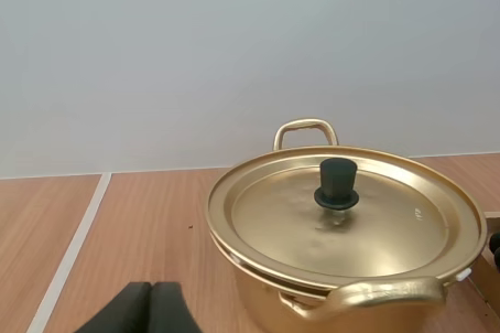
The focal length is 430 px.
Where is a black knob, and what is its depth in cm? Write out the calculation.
Pixel: (337, 183)
Endpoints: (336, 158), (336, 210)
Size in the image = 210 - 158 = 52 px
Real size ≈ 3.3 cm
Distance = focal length × real size / size in the image = 430 × 3.3 / 52 = 27.3 cm
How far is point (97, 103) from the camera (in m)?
0.466
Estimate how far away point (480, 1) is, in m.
0.395
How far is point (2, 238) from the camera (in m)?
0.404
